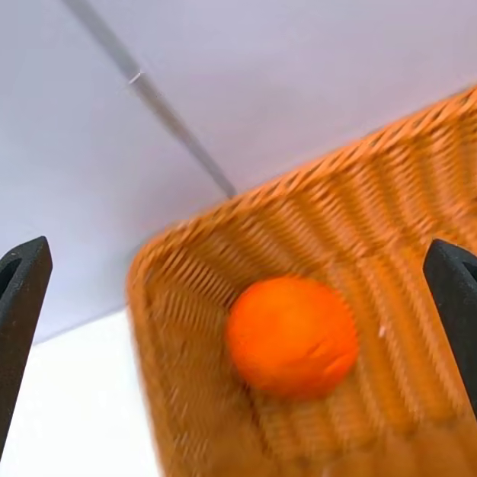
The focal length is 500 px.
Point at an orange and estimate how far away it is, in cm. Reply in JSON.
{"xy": [292, 340], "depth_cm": 26.4}
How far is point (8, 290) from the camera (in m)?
0.104
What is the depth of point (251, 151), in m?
0.266
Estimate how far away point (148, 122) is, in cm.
22.6
